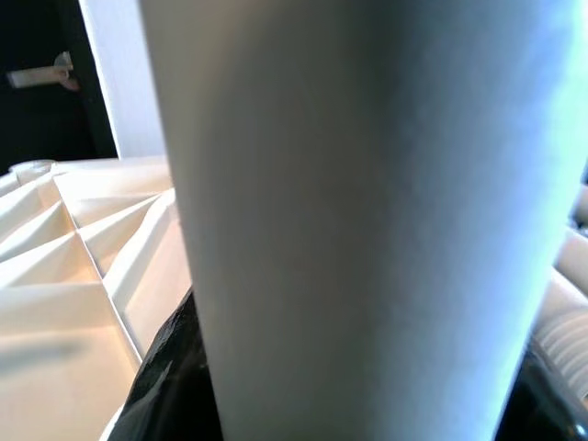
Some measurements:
> Is the point at (407, 110) nearer than 30 millimetres to the camera or not? Answer yes or no.
no
> Give me the depth of the point at (287, 377). Use mm.
60 millimetres
> Along the viewing direction, how far away is the point at (120, 91)? Use mm.
618 millimetres
> Camera-to-point at (523, 57) range? Use mm.
44 millimetres
> depth from camera for the point at (337, 16)
Use mm.
42 millimetres
> How far does the camera sit from the point at (255, 344)? Use mm.
59 millimetres
> Let me check the distance from the point at (255, 344) to the point at (287, 377). Use mm.
7 millimetres
> Depth estimate for the point at (239, 227), please. Use mm.
54 millimetres
